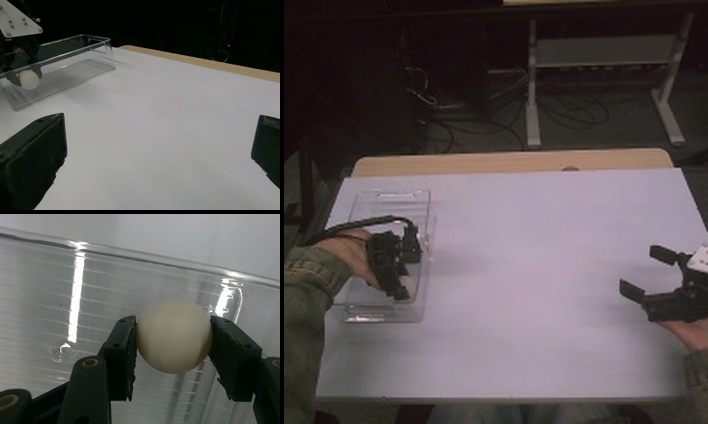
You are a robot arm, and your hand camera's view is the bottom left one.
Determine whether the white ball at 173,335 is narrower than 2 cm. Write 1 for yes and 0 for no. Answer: 0
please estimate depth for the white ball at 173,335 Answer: ~7.7 cm
